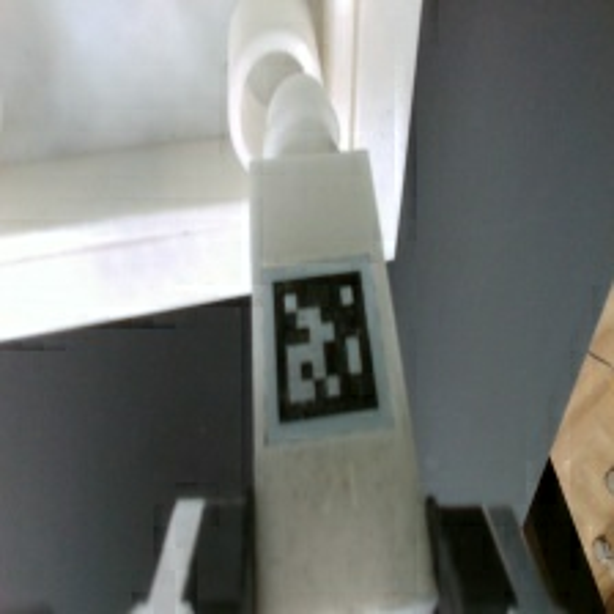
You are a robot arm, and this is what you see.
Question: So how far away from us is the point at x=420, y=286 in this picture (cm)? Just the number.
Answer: 23.5

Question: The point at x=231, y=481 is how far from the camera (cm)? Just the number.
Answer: 28.0

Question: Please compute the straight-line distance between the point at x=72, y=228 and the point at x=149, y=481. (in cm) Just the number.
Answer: 13.3

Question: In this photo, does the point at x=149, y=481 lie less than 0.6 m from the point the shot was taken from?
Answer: yes

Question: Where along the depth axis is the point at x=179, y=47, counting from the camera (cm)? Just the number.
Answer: 16.2

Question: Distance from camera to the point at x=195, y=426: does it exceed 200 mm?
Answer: yes

